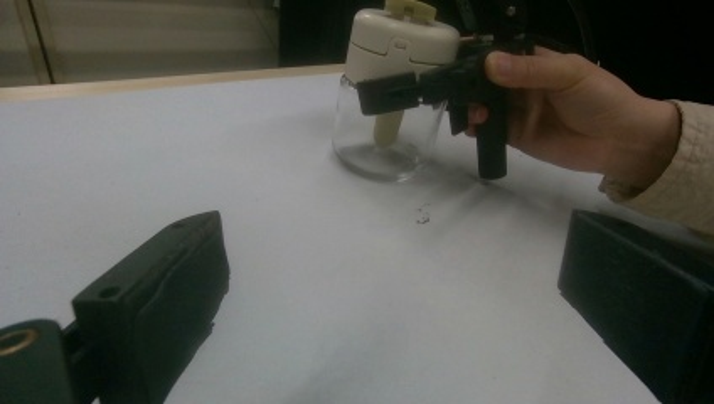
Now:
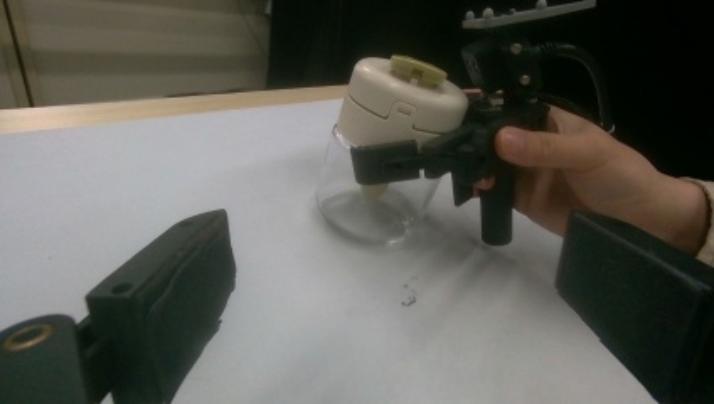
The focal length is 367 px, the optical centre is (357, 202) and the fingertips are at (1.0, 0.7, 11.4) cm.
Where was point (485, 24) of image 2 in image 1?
out of view
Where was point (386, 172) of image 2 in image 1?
[389, 101]
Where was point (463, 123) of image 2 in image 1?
[458, 58]
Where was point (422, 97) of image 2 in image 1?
[415, 31]
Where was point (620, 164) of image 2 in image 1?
[597, 79]
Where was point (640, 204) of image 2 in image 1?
[616, 118]
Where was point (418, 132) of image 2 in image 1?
[415, 64]
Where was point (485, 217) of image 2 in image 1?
[481, 154]
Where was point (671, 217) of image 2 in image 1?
[646, 130]
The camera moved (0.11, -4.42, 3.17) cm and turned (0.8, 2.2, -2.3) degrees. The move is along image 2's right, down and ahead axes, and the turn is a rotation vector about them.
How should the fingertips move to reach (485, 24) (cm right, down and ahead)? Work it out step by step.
In image 1: out of view, so can't triangulate
Depth by eye ≈ 20.4 cm
Right of the camera = (x - centre x) × depth / focal length = (485 - 357) × 20.4 / 367 = 7.1 cm
Down from the camera = (y - centre y) × depth / focal length = (24 - 202) × 20.4 / 367 = -9.9 cm
Offset = (right, down, depth) - fingertips = (7.1, -9.9, 20.4) - (1.0, 0.7, 11.4) = (6.1, -10.6, 9.0) cm
Is that point where the fingertips would close? no
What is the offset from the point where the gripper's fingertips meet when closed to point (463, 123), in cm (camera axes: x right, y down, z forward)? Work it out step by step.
In image 1: (458, 58)
Lens distortion: small
Corrected for the turn = (458, 58) rotated by (-0.8, -2.2, 2.3) degrees = (448, 69)
Shift in y = 69 - 123 = -54 px
Pixels from centre = 69 - 202 = -133 px
Depth = (focal length × move down - pixels from centre × move ahead) / shift = (367 × (-4.42) - (-133) × 3.17) / (-54) = (-1622.14 - (-421.61)) / (-54) = -1200.53 / (-54) = 22.2 cm
Right of the camera = (x - centre x) × depth / focal length = (463 - 357) × 22.2 / 367 = 6.4 cm
Down from the camera = (y - centre y) × depth / focal length = (123 - 202) × 22.2 / 367 = -4.8 cm
Offset = (right, down, depth) - fingertips = (6.4, -4.8, 22.2) - (1.0, 0.7, 11.4) = (5.4, -5.5, 10.8) cm
Is that point where the fingertips would close? no
